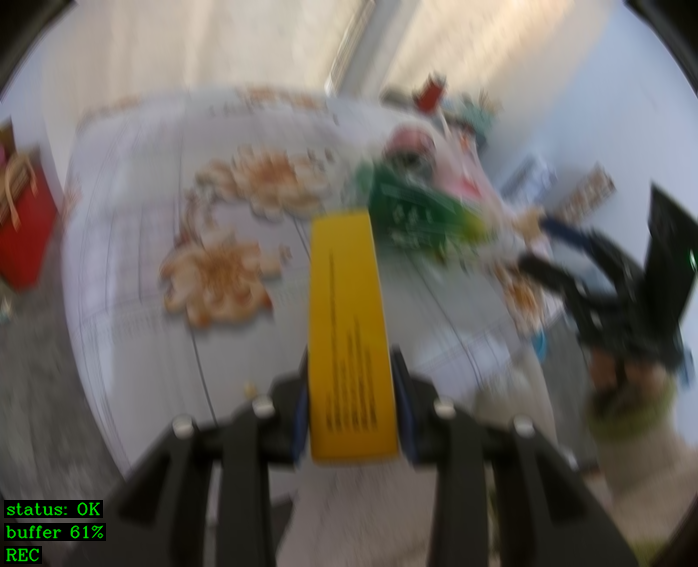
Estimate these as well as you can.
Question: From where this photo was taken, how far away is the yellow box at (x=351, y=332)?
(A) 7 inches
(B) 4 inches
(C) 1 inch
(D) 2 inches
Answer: (B)

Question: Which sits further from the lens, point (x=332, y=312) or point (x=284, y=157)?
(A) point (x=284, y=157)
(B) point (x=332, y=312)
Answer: (A)

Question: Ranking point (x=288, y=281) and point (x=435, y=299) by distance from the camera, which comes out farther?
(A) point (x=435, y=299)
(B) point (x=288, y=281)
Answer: (A)

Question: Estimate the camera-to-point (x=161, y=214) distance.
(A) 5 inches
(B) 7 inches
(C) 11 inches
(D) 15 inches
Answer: (B)

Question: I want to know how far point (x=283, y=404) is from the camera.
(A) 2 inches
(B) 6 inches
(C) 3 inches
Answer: (C)

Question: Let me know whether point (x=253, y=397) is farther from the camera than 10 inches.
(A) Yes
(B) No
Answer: (B)

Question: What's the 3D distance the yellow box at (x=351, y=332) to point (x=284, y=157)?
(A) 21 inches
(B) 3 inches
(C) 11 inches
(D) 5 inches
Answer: (C)

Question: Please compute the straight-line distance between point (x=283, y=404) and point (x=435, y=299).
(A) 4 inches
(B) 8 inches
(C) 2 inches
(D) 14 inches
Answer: (B)

